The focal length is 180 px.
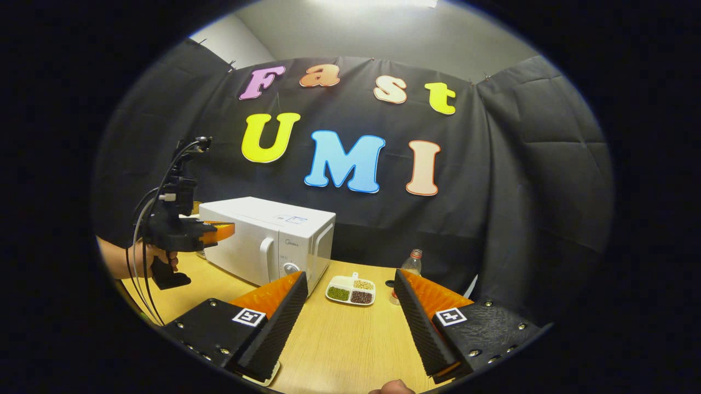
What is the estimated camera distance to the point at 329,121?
80.3 cm

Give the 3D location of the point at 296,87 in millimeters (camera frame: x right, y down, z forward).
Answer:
(-328, -770, 802)

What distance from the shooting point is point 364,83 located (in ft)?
2.611

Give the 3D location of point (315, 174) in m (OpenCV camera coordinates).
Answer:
(-0.168, -0.143, 0.803)

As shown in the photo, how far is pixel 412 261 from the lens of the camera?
1.442 feet

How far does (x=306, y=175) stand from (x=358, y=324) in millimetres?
715

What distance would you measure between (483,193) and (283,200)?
1.005m

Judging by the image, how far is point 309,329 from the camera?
294mm

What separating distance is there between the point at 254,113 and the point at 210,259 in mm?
908

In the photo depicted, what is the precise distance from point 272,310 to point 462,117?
1122mm

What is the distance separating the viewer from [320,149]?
0.797 meters

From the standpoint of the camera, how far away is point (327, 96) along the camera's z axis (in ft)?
2.623

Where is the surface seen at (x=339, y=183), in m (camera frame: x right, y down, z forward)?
(-0.051, -0.094, 0.799)

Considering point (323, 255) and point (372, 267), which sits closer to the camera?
point (323, 255)

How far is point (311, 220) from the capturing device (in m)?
0.500

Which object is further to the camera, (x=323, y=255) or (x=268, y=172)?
(x=268, y=172)

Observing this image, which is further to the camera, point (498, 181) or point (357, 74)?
point (357, 74)

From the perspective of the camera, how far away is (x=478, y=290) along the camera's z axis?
0.566 metres

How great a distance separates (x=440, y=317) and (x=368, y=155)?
790 mm

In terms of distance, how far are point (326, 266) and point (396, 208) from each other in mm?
430

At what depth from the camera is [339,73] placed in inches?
31.47
